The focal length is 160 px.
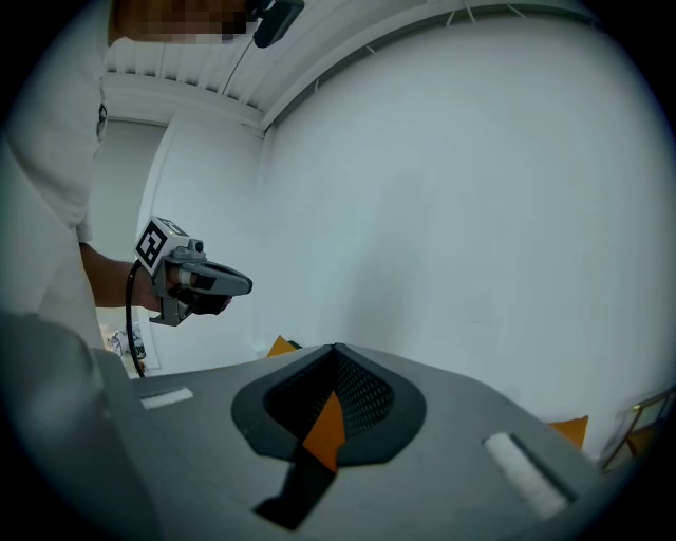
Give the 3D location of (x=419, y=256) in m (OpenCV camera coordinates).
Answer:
(0.302, -0.043, 0.536)

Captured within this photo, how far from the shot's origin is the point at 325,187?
870 millimetres

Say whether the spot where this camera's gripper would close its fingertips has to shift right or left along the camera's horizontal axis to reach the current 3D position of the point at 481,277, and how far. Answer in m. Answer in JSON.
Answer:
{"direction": "right", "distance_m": 0.461}

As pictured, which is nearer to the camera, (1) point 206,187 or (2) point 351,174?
(2) point 351,174

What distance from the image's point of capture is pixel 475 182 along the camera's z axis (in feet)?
1.30

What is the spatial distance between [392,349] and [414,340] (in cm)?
10.3

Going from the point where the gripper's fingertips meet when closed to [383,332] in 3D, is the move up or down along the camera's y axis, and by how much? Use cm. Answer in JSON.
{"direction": "down", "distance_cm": 21.1}

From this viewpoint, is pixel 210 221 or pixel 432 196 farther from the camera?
pixel 210 221

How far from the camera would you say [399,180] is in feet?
1.92

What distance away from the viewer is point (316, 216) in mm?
912

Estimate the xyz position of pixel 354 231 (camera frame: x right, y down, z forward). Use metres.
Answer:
(0.085, -0.169, 0.730)

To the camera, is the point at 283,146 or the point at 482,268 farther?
the point at 283,146

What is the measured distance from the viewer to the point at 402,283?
57.5 cm

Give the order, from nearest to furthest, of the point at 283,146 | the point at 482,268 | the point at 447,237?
the point at 482,268 → the point at 447,237 → the point at 283,146

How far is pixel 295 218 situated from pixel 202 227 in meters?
0.89

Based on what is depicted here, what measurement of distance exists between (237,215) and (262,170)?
55.5cm

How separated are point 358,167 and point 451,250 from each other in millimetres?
585

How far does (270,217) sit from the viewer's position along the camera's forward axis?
1.30 metres

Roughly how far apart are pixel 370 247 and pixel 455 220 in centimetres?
34.6

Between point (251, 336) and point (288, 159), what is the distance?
5.650 ft

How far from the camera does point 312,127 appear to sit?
3.305 feet

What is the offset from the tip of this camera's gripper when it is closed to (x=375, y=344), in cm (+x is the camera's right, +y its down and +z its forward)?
(17.7, 27.9, 53.2)

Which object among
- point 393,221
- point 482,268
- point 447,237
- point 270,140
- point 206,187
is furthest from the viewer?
point 270,140

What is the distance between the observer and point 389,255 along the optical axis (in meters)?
0.62

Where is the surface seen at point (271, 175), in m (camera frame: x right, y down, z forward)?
(-0.628, -0.905, 1.378)

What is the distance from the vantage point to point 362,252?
699 millimetres

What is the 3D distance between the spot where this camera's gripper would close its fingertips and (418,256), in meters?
0.54
